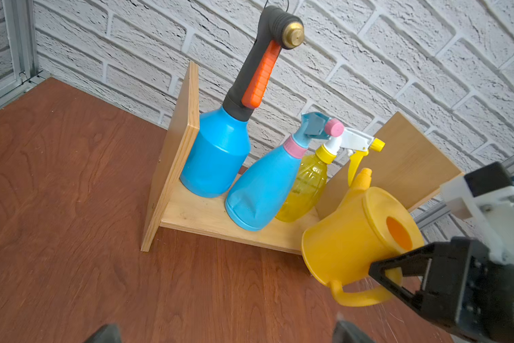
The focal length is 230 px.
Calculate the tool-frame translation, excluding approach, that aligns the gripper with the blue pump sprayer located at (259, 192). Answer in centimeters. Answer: 4.5 cm to the right and 5.2 cm down.
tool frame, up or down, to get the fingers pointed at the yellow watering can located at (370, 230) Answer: Down.
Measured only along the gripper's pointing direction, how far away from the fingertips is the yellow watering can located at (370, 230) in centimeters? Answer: 16.0 cm.
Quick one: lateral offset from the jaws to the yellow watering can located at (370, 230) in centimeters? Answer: 16.5 cm to the right.
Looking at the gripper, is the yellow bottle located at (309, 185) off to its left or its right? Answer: Right.
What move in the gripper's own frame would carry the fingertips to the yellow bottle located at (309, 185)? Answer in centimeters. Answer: 13.4 cm to the right, 6.2 cm down and 28.7 cm forward.
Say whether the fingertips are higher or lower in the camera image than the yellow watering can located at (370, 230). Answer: Lower.
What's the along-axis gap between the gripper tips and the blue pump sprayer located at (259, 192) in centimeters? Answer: 24.0 cm.
